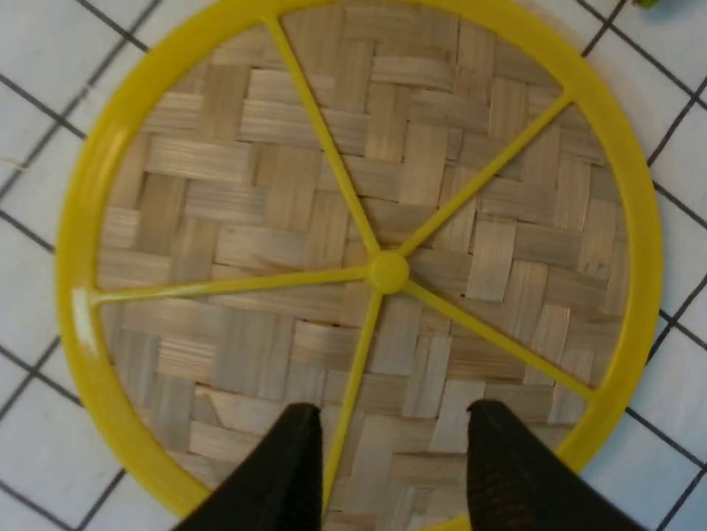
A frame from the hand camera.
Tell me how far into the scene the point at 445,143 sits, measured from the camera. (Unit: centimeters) 23.0 centimeters, roughly.
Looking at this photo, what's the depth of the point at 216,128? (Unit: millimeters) Depth: 230 millimeters.
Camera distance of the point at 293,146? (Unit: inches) I'd estimate 9.0 inches.
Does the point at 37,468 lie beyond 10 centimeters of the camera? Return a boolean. True
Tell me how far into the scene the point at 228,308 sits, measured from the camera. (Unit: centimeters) 22.6 centimeters, roughly.
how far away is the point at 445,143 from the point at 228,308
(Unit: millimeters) The distance is about 93 millimeters.
